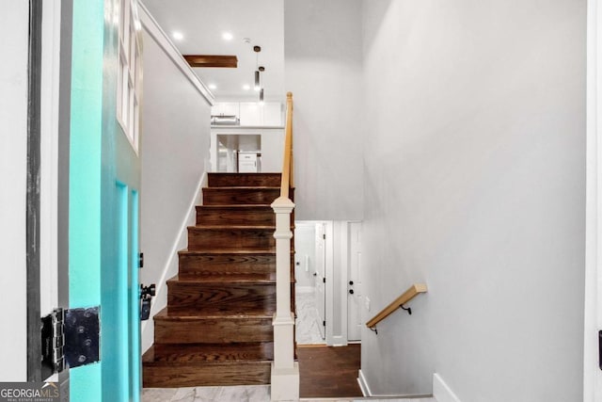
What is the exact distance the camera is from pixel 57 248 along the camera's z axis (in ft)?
1.52

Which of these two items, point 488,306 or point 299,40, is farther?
point 299,40

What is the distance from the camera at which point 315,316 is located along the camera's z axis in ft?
20.1

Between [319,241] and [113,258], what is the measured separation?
5407mm

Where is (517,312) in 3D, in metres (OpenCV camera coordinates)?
(0.80, 0.41, 1.14)

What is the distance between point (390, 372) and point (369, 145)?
2.16 metres

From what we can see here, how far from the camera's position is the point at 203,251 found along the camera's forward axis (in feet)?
8.28

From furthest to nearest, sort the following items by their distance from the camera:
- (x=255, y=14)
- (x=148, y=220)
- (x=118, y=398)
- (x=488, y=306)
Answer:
1. (x=255, y=14)
2. (x=148, y=220)
3. (x=488, y=306)
4. (x=118, y=398)

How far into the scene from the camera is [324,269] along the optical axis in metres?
5.20

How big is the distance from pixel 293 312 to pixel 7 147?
1.84 meters

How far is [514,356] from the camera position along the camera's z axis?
3.79ft

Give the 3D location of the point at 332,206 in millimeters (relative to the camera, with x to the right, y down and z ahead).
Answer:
(369, 66, 3592)

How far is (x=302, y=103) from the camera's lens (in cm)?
359

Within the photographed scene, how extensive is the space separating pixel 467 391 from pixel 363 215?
7.51 feet

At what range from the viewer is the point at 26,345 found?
422 millimetres

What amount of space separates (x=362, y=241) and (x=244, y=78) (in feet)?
13.5

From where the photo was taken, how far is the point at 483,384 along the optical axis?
1.32m

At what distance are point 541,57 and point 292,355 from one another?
176cm

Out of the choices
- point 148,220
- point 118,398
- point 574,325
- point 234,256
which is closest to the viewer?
point 118,398

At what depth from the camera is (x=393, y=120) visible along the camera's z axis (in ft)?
8.16

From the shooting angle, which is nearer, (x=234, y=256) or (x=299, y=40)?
(x=234, y=256)

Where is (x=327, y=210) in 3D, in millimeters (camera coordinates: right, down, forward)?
(313, 110, 3588)

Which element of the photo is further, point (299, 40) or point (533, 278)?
point (299, 40)
